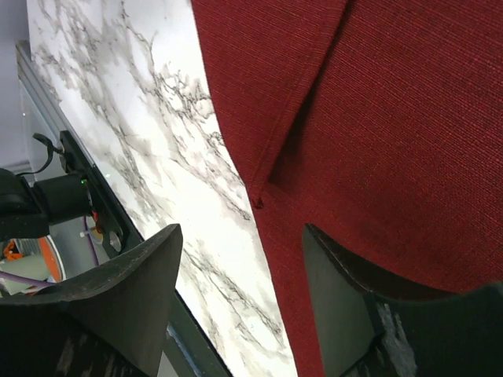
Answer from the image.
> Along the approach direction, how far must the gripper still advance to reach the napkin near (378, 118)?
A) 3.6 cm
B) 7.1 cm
A
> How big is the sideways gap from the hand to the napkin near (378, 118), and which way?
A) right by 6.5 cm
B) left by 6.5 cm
A
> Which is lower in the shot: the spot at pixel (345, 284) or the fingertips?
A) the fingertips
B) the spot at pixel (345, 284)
B
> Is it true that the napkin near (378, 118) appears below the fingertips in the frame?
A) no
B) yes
A
